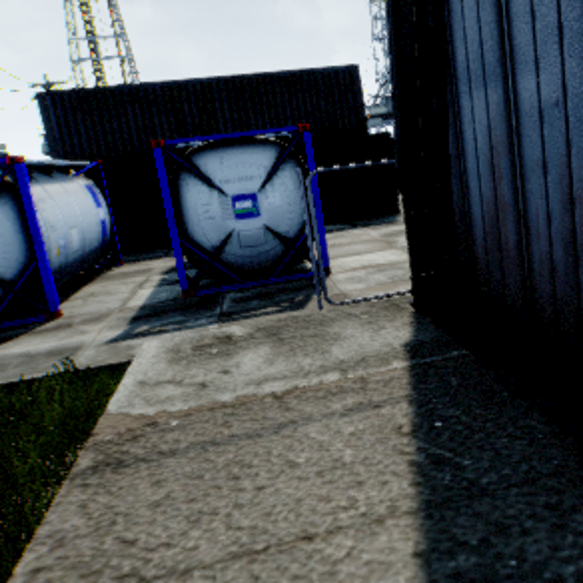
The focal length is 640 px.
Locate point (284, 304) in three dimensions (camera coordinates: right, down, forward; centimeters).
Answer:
(-4, 21, 1105)

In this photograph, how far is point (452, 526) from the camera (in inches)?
119

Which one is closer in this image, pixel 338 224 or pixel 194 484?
pixel 194 484

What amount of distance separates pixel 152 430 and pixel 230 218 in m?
8.29

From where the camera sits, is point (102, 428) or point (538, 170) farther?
point (102, 428)

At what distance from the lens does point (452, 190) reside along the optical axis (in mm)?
6299

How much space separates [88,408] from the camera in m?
7.40

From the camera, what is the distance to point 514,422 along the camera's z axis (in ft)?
13.0

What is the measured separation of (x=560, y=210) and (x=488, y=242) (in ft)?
4.85

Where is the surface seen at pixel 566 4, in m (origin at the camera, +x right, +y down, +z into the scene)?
(1.63, -1.72, 3.54)

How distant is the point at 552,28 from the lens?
3752mm

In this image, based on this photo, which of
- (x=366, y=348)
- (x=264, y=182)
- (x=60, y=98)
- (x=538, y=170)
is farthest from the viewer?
(x=60, y=98)

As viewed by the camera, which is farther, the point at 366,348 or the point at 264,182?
the point at 264,182

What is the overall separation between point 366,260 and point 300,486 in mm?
10716

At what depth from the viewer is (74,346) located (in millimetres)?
10558

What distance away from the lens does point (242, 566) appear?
10.2ft

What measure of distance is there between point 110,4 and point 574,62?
81.3 m

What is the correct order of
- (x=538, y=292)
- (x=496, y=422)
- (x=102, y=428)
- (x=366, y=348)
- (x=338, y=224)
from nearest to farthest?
(x=496, y=422)
(x=538, y=292)
(x=102, y=428)
(x=366, y=348)
(x=338, y=224)

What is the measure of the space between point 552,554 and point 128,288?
44.8ft

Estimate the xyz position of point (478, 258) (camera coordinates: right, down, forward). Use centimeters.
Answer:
(179, -32, 586)

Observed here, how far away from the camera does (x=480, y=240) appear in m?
5.72

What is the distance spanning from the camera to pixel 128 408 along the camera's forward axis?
223 inches

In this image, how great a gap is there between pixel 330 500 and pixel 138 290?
11956 mm
